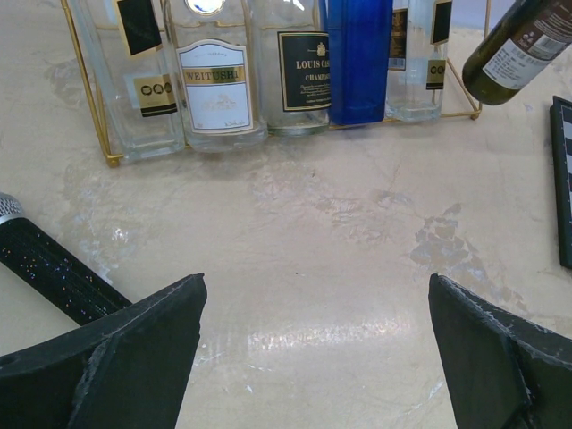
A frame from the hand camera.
The Euclidean distance from the gripper fingertips to the bottle at 206,22 is 297 mm.
Looking down the gripper's axis, the fingertips are behind the rack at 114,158 by 235 mm.
The side-to-side move that centers the gripper on the rack is 227 mm left.
